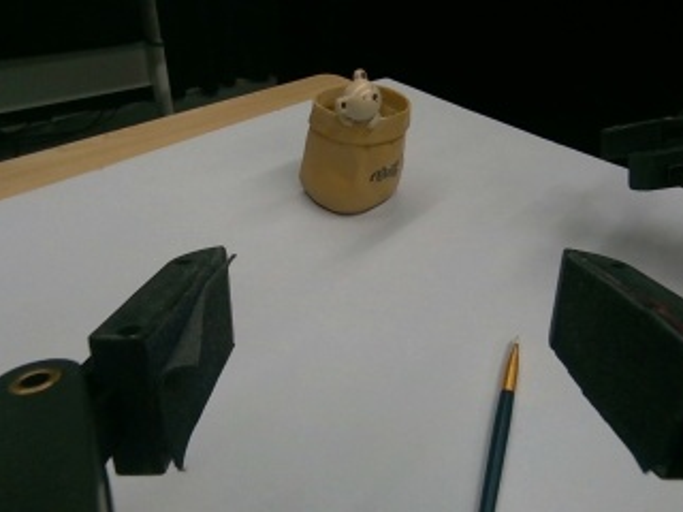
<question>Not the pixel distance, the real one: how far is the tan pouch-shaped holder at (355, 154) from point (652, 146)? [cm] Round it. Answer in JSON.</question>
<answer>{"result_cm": 21}</answer>
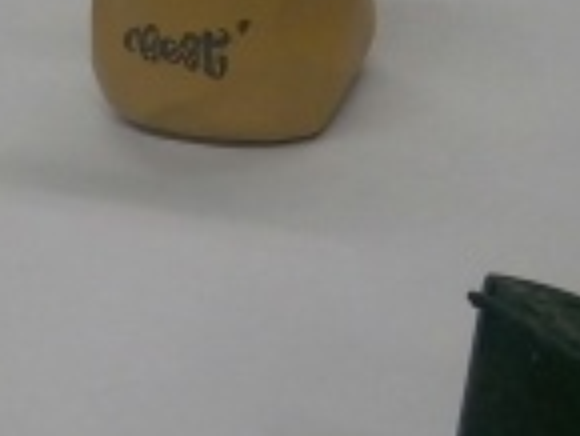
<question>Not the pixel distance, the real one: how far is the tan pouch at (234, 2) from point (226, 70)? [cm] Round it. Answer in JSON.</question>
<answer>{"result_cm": 2}</answer>
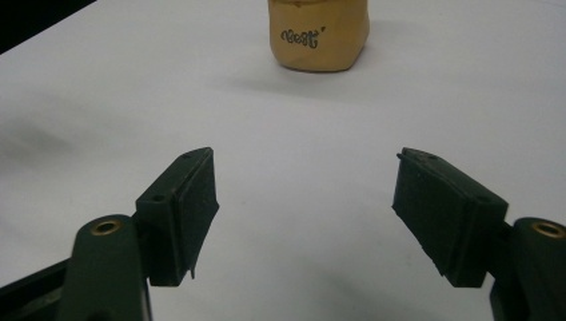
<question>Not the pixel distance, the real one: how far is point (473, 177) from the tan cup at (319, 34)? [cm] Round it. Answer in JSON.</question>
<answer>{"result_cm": 14}</answer>
